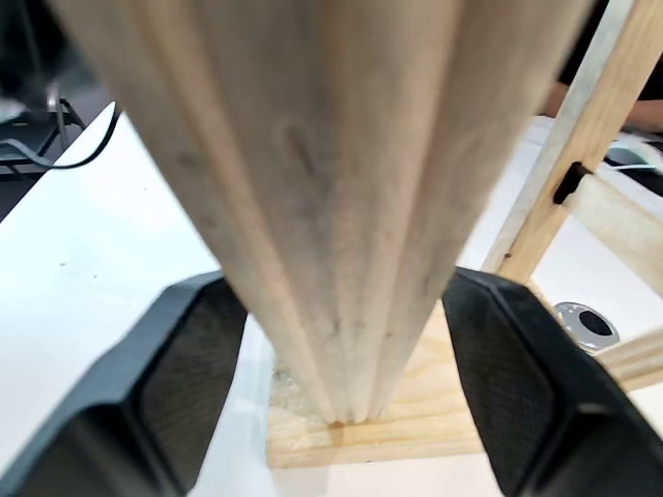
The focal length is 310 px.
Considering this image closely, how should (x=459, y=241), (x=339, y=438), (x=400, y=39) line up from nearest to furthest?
(x=400, y=39) → (x=459, y=241) → (x=339, y=438)

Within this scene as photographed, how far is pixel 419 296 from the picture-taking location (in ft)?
0.219

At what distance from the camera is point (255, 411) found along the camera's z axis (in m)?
0.211

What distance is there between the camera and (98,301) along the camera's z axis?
10.55 inches

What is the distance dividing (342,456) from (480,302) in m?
0.168

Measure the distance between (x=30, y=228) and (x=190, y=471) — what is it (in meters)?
0.400

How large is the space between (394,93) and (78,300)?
0.326m

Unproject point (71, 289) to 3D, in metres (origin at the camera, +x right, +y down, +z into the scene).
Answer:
(-0.231, 0.022, 0.275)

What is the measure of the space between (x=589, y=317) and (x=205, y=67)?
0.371 meters

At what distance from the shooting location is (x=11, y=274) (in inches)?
11.05

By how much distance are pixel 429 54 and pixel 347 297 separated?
0.042 meters

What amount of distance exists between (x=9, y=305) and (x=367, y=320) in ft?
1.094

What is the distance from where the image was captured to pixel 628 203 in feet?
0.500

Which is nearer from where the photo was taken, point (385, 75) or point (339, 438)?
point (385, 75)

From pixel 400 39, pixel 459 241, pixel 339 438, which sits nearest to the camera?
pixel 400 39

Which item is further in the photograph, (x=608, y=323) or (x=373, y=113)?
(x=608, y=323)

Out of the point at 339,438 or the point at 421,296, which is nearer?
the point at 421,296

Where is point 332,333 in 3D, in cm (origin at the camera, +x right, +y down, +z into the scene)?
(-0.1, 1.7, 7.6)

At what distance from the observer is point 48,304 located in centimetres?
26.2

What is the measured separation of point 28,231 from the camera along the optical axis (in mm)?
323

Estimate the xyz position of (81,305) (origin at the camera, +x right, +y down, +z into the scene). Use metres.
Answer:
(-0.213, 0.035, 0.264)

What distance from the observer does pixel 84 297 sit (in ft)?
0.887

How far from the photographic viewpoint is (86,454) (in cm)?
4.6
